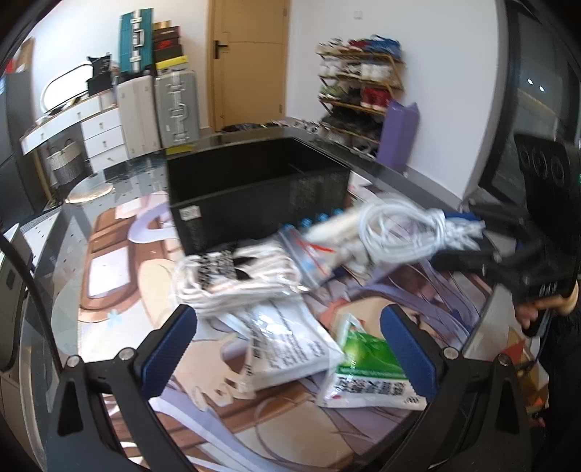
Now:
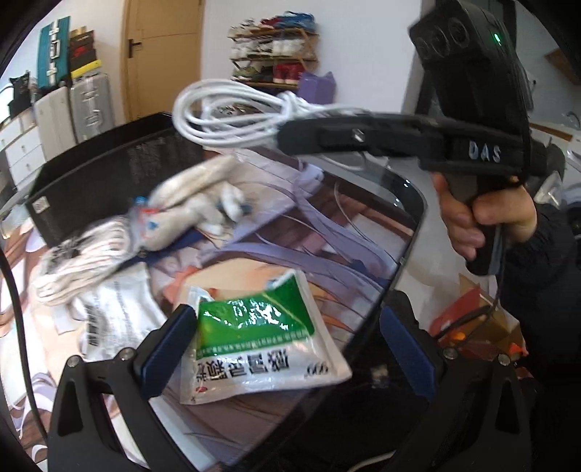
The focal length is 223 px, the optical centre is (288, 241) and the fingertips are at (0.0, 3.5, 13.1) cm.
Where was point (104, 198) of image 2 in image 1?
[251, 217]
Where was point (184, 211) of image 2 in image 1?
[341, 251]
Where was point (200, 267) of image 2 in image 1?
[349, 300]
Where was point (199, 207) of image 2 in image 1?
[353, 250]
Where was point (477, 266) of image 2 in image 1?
[528, 331]
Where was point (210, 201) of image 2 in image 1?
[361, 246]
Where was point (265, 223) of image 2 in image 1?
[395, 269]
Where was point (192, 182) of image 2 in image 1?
[352, 227]
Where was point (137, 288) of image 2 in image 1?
[299, 312]
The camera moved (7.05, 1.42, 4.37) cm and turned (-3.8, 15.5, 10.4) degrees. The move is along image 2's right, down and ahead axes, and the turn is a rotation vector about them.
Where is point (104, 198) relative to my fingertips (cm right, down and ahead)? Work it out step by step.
Same point in image 1: (251, 217)
Lens distortion: too large to triangulate
Depth by eye: about 13.4 cm
Right of the camera: about -15.1 cm
Down from the camera: about -3.5 cm
From the fingertips = (right, down, depth) - fingertips = (-15.1, -3.5, 13.4) - (0.0, 3.5, 13.1) = (-15.1, -7.0, 0.3) cm
Between the fingers? no
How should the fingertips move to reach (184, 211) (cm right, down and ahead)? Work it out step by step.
Same point in image 1: (341, 251)
Lens distortion: too large to triangulate
Depth by eye: about 14.6 cm
Right of the camera: about -7.5 cm
Down from the camera: about -2.2 cm
From the fingertips = (right, down, depth) - fingertips = (-7.5, -2.2, 14.6) - (0.0, 3.5, 13.1) = (-7.5, -5.7, 1.5) cm
Between the fingers? no
